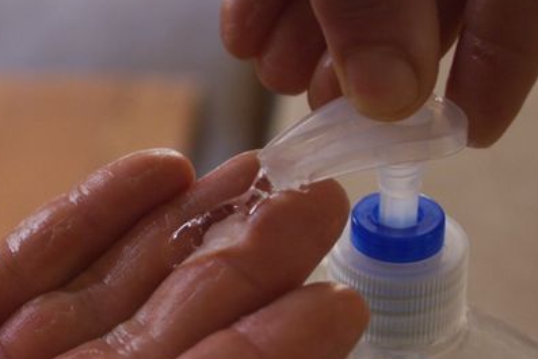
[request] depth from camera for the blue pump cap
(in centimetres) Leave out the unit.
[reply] 32.9
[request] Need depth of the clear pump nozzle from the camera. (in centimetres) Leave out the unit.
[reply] 33.4
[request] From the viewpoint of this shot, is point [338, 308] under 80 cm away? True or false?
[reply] True
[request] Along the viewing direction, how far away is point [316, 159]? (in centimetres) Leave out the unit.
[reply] 34.1
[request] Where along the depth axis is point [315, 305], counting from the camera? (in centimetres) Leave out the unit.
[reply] 31.0
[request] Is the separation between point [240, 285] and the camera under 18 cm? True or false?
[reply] False
